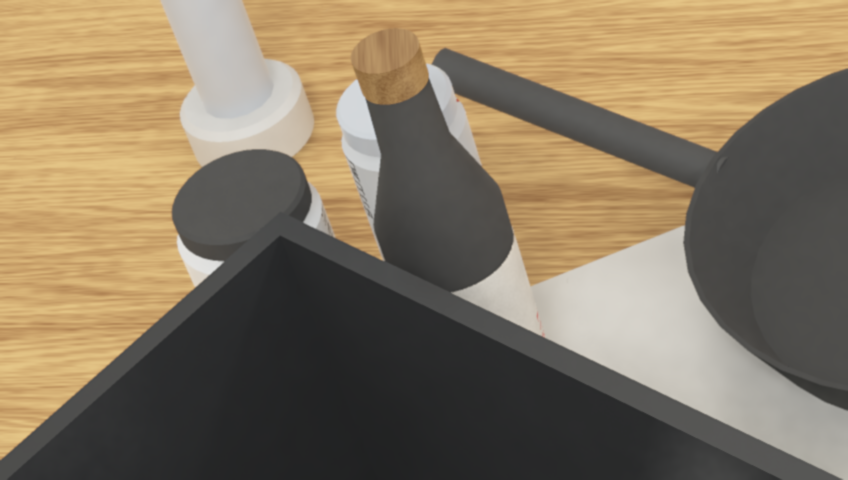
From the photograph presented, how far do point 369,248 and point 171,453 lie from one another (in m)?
0.272

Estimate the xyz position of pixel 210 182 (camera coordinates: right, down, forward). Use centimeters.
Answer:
(-10.5, -2.8, 105.4)

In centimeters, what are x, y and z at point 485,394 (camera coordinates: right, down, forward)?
(2.5, 6.4, 88.8)

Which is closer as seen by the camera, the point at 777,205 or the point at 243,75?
the point at 777,205

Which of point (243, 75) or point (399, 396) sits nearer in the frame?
point (399, 396)

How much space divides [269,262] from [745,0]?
1.419 ft

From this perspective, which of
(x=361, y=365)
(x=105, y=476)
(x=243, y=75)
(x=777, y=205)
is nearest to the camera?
(x=105, y=476)

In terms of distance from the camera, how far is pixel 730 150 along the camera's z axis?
3.574 ft

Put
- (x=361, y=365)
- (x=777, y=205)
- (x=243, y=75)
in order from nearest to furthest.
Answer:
(x=361, y=365) → (x=777, y=205) → (x=243, y=75)

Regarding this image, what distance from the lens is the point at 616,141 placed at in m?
1.106

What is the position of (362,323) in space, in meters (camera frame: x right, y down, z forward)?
(-0.027, 0.036, 0.928)

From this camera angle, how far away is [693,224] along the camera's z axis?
1.056m

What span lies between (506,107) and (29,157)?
33.3 cm

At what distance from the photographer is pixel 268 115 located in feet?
4.005

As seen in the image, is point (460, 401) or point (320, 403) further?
point (320, 403)

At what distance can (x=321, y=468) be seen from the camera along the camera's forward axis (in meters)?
1.002

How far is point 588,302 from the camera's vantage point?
109.7 centimetres

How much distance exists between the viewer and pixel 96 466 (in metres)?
0.894

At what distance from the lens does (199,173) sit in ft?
3.481

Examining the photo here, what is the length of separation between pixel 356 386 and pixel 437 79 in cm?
15.0

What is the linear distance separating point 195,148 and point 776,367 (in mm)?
412

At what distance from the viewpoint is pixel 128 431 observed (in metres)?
0.901

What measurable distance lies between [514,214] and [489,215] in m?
0.215
